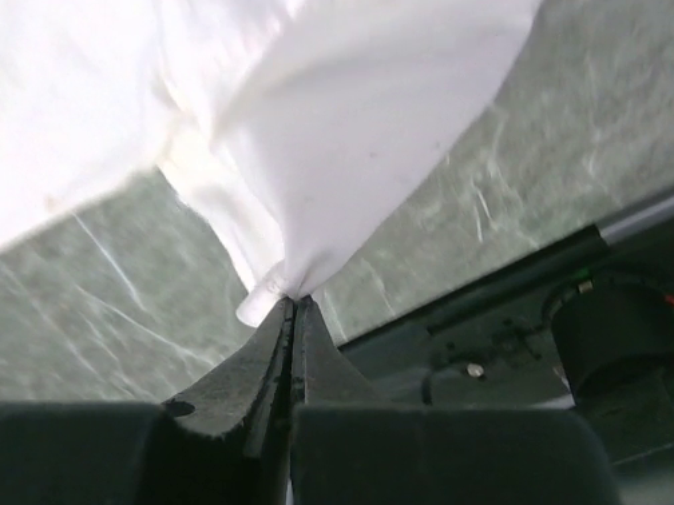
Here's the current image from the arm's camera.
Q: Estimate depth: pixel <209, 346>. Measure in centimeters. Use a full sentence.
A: Seen from the camera, pixel <209, 346> lies at a depth of 38 centimeters.
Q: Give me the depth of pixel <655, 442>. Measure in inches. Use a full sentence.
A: In this image, the depth of pixel <655, 442> is roughly 8 inches.
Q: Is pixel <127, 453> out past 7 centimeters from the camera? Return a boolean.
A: false
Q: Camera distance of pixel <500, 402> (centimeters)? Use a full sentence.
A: Relative to the camera, pixel <500, 402> sits at a depth of 39 centimeters.
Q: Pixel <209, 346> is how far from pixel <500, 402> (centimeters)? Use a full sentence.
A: The direct distance between pixel <500, 402> and pixel <209, 346> works out to 22 centimeters.
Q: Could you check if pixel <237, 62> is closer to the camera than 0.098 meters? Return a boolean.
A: false
